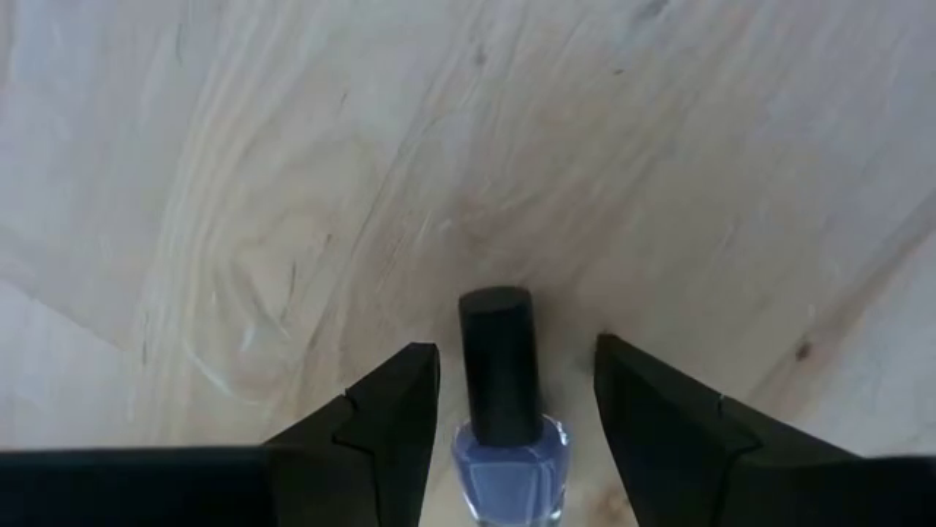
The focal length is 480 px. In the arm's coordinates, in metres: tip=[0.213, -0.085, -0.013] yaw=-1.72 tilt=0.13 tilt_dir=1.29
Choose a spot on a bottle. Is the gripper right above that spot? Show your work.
Bottle: pixel (512, 441)
Spot straight below the gripper: (515, 352)
Offset right in the image ≈ 0.000 m
Offset up in the image ≈ -0.017 m
Image right, in the arm's axes = (cos(yaw), sin(yaw)) = (cos(-1.72), sin(-1.72)) = (-0.149, -0.989)
Image up, in the arm's axes = (-sin(yaw), cos(yaw)) = (0.989, -0.149)
Move = offset right · image right + offset up · image up = 0.000 · (-0.149, -0.989) + (-0.017) · (0.989, -0.149) = (-0.017, 0.003) m
Target = tip + move = (0.213, -0.085) + (-0.017, 0.003) = (0.196, -0.082) m
Length of the move = √((-0.017)² + 0.003²) = 0.017 m
Lined up (within 0.02 m)? 0.017 < 0.02, so yes
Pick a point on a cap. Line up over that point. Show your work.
Cap: pixel (495, 308)
Spot straight below the gripper: (515, 352)
Offset right in the image ≈ -0.004 m
Offset up in the image ≈ 0.015 m
Image right, in the arm's axes = (cos(yaw), sin(yaw)) = (cos(-1.72), sin(-1.72)) = (-0.149, -0.989)
Image up, in the arm's axes = (-sin(yaw), cos(yaw)) = (0.989, -0.149)
Move = offset right · image right + offset up · image up = -0.004 · (-0.149, -0.989) + 0.015 · (0.989, -0.149) = (0.015, 0.002) m
Target = tip + move = (0.213, -0.085) + (0.015, 0.002) = (0.228, -0.083) m
Length of the move = √(0.015² + 0.002²) = 0.015 m
Lined up before the move (within 0.02 m)? 0.015 < 0.02, so yes
